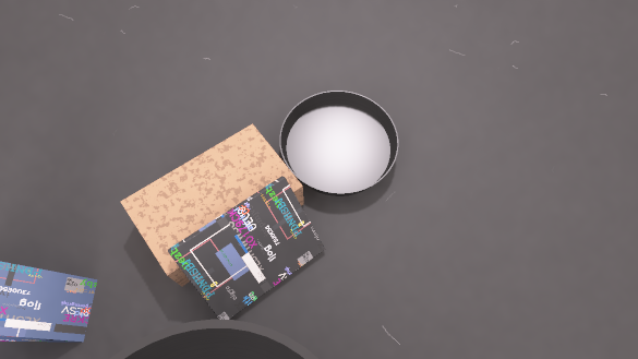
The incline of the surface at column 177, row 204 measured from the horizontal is 0°.
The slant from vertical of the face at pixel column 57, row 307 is 37°.
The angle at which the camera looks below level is 64°.
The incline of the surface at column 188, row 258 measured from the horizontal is 43°.
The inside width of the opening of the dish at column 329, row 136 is 10 cm.
